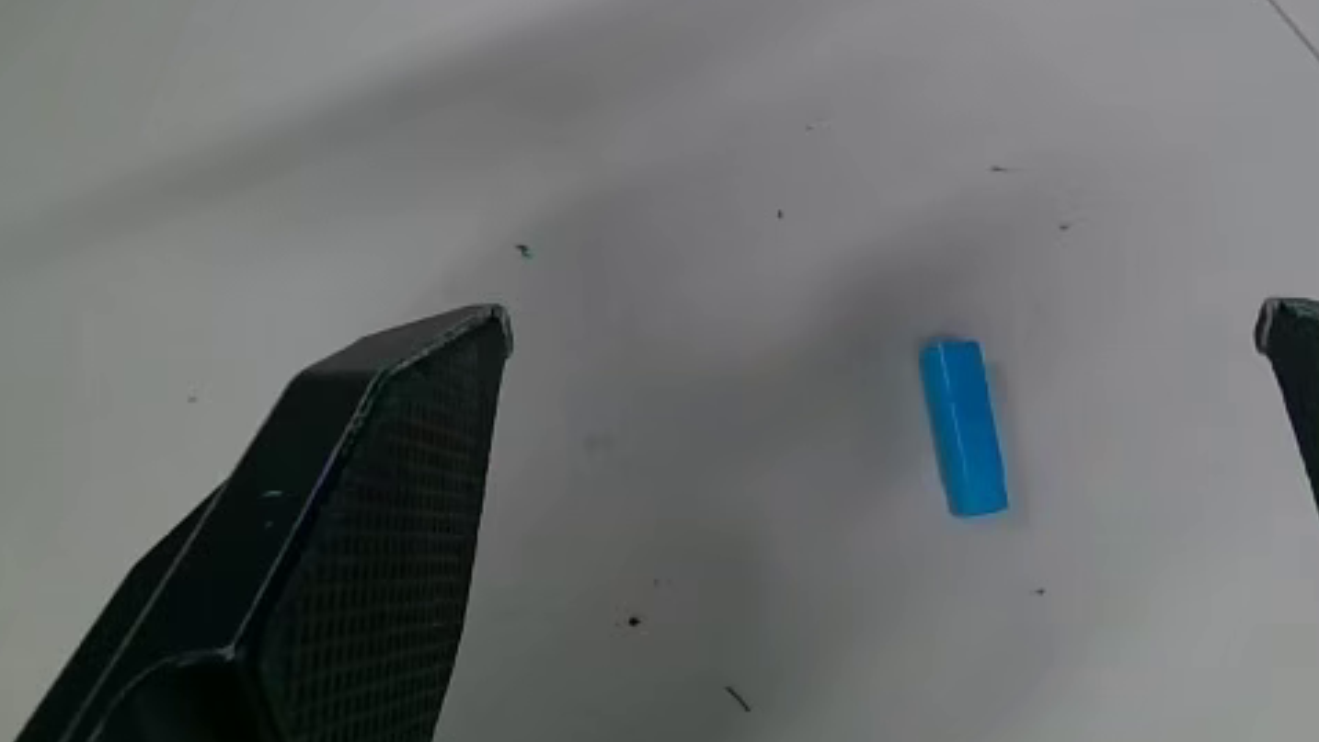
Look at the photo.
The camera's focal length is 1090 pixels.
(1) Actual length of the cap, please.
Solution: 3.2 cm.
(2) What's the camera's distance to the cap?
Solution: 18.9 cm.
(3) open gripper how much for the cap?
Solution: 1.2 cm.
